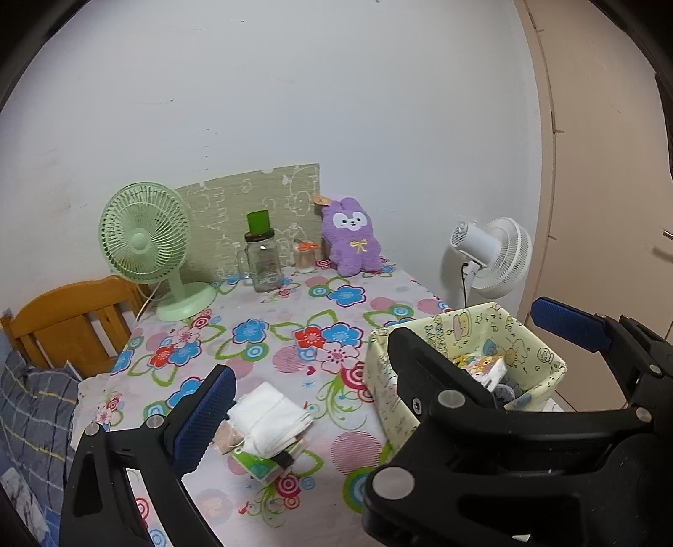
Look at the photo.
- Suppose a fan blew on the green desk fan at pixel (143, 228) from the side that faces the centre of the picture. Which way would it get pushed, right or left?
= left
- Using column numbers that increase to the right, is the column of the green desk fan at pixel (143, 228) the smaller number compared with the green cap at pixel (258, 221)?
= yes
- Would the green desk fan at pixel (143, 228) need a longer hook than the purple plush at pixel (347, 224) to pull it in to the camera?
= no
